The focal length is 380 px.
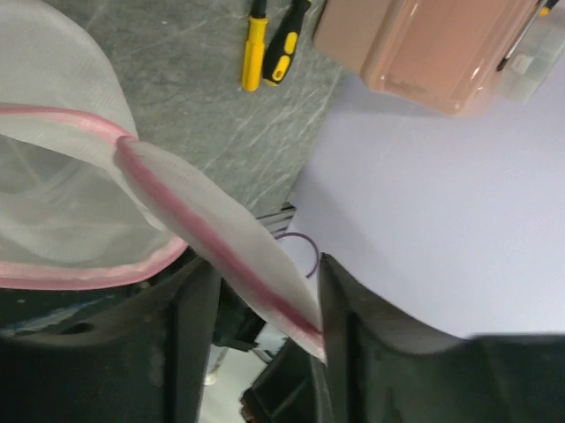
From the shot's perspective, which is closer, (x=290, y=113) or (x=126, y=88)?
(x=126, y=88)

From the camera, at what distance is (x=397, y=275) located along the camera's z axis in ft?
2.284

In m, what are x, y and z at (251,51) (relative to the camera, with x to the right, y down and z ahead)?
(-0.033, -0.170, 0.403)

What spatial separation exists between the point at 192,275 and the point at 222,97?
34.8 centimetres

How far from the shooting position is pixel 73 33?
9.33 inches

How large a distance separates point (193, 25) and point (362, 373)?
1.147 ft

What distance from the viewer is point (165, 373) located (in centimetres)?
8.3

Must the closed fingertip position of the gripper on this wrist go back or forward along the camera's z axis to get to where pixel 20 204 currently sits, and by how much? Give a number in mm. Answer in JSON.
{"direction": "forward", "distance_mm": 126}

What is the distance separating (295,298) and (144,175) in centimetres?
6.8

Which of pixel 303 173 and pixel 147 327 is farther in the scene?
pixel 303 173

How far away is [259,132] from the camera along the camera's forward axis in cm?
52.5

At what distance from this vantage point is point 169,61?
34.3 cm

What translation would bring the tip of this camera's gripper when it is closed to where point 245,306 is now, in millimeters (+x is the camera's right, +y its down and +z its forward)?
(-40, 101, 329)

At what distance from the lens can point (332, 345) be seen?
0.106 m

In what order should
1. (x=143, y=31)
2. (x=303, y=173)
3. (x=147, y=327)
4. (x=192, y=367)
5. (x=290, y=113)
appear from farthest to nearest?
(x=303, y=173), (x=290, y=113), (x=143, y=31), (x=192, y=367), (x=147, y=327)

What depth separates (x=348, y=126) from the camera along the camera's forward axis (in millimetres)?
704

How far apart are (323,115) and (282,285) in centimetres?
55.8

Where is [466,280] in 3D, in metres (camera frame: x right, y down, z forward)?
(0.310, 0.116, 0.636)

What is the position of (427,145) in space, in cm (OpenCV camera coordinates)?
(24.4, -11.0, 63.8)

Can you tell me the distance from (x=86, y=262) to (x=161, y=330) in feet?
0.722

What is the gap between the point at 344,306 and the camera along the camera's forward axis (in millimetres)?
91

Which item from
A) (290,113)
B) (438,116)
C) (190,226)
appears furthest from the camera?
(438,116)

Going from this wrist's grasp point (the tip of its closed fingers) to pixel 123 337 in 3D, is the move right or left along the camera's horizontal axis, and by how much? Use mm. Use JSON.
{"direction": "left", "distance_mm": 22}

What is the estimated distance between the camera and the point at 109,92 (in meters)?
0.251

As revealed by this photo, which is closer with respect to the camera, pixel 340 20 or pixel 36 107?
pixel 36 107

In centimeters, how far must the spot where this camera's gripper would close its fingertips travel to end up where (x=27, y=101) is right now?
17.6
